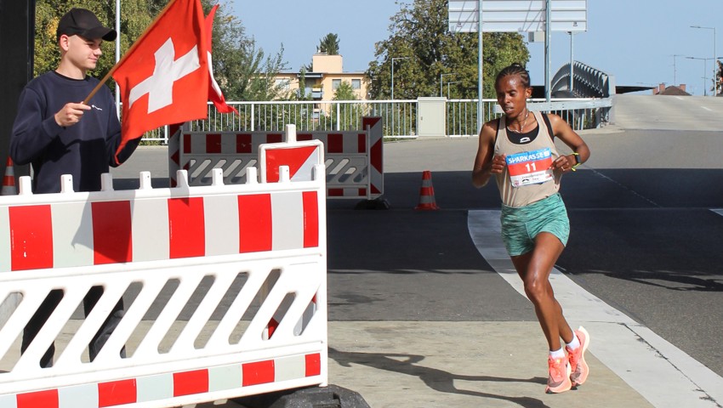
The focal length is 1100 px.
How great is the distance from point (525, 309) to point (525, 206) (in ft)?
8.22

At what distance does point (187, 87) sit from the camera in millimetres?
4281

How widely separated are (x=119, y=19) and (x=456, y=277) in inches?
1322

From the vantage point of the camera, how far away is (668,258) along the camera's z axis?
11125 millimetres

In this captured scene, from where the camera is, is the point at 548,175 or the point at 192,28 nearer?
the point at 192,28

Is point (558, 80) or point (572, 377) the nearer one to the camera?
point (572, 377)

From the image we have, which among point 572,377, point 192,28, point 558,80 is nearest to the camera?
point 192,28

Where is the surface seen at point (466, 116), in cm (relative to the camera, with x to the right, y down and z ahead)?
(356, -295, 3722)

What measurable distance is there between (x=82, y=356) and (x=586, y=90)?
49.7m

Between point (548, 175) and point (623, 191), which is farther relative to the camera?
point (623, 191)

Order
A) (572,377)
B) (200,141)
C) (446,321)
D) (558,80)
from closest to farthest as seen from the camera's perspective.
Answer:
(572,377)
(446,321)
(200,141)
(558,80)

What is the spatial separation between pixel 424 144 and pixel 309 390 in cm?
2800

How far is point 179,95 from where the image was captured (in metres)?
4.29

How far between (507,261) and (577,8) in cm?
3408

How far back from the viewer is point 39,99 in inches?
191

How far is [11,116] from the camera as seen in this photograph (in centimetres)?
841

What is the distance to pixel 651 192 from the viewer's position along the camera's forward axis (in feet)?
60.6

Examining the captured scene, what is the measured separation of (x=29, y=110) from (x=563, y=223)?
2.81 meters

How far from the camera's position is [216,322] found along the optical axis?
7680mm

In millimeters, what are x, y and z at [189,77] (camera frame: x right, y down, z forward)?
(-670, -491, 4273)

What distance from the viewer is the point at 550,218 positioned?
585 centimetres

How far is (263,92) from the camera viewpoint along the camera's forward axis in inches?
1868

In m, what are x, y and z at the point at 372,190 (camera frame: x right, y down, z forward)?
(0.17, -0.19, 16.09)
